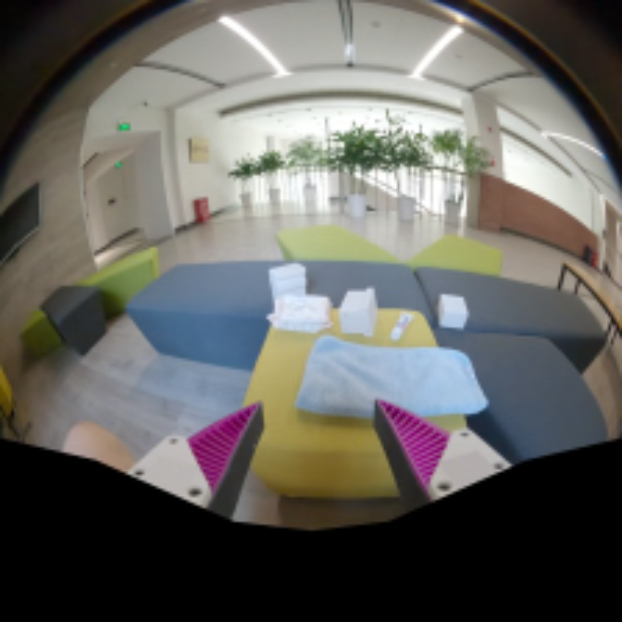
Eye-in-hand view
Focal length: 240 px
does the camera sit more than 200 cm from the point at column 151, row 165 Yes.
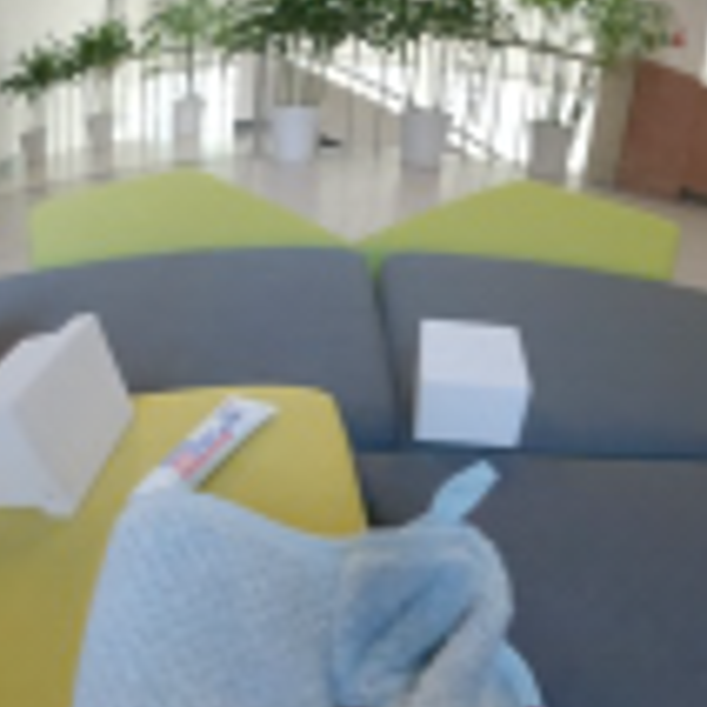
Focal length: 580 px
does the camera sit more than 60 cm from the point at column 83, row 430 No.
